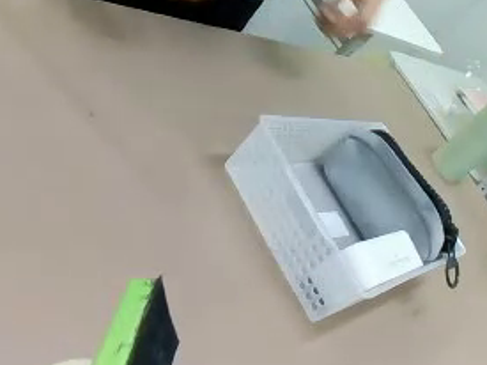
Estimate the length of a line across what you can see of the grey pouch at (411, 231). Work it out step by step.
Physical span ≈ 23.9 cm
Opposite edges: (339, 142), (454, 284)
Apparent span = sqrt((454 - 339)^2 + (284 - 142)^2) = 183 px
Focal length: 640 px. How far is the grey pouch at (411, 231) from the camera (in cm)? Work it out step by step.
Distance from the camera = focal length * physical span / apparent span = 640 * 23.9 / 183 = 83.6 cm
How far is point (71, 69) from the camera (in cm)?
59.5
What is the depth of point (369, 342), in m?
0.649
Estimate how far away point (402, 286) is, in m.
0.775
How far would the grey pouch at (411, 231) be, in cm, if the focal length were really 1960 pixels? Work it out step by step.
Distance from the camera = focal length * physical span / apparent span = 1960 * 23.9 / 183 = 256.0 cm
